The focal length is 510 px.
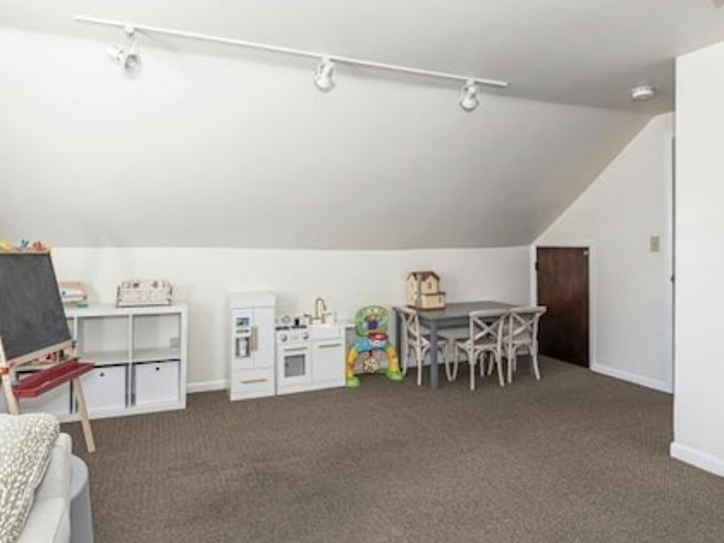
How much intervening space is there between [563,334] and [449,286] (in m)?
1.36

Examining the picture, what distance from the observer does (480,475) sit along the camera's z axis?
9.78 ft

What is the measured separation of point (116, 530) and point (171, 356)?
2.00 metres

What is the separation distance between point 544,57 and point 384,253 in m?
2.85

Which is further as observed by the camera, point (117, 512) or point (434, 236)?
point (434, 236)

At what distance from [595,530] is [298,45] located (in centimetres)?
292

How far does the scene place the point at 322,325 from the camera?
16.5 feet

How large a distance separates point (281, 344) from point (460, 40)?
3023mm

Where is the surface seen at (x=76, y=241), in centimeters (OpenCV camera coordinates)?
(-243, -26, 445)

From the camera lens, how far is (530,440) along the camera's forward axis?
3.48 m

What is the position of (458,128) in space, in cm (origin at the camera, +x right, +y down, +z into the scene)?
(77, -115, 408)

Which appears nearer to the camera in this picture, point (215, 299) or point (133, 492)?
point (133, 492)

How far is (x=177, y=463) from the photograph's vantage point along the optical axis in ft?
10.6

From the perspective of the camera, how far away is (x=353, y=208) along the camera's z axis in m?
4.77

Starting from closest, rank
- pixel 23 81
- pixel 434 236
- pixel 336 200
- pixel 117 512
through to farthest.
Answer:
pixel 117 512, pixel 23 81, pixel 336 200, pixel 434 236

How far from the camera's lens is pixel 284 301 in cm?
515

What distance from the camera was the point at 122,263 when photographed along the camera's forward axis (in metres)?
4.62

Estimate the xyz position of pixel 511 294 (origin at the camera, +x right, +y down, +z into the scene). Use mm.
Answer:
(1796, 274, 6111)

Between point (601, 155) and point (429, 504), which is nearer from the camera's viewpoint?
point (429, 504)

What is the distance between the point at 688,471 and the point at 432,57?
2868mm

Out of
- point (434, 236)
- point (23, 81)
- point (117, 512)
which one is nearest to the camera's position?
point (117, 512)

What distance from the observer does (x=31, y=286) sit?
330 centimetres

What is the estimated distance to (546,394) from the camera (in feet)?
14.8
